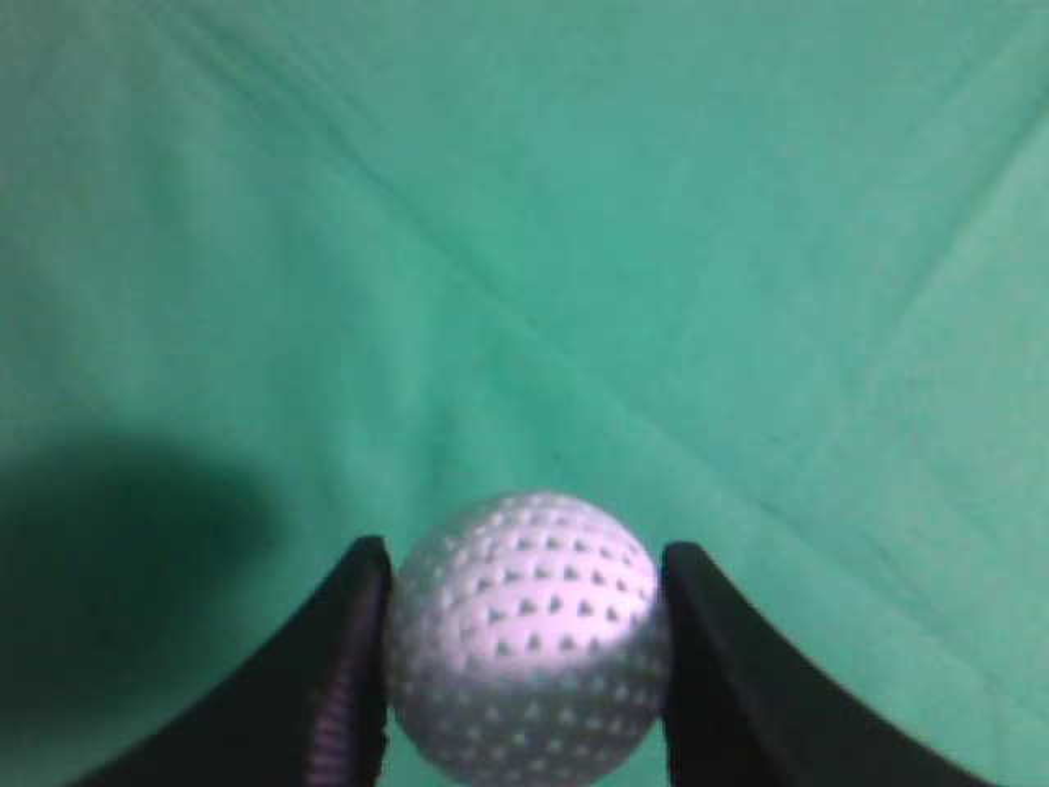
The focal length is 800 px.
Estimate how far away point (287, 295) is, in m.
0.243
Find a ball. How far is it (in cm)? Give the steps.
Location: (526, 638)
Opposite edges: (384, 639), (669, 639)
Size in the image = 669 - 384 = 285 px
True size ≈ 3.5 cm
Distance = focal length × true size / size in the image = 800 × 3.5 / 285 = 9.8 cm
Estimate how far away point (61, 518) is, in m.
0.241
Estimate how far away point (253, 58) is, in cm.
24.7
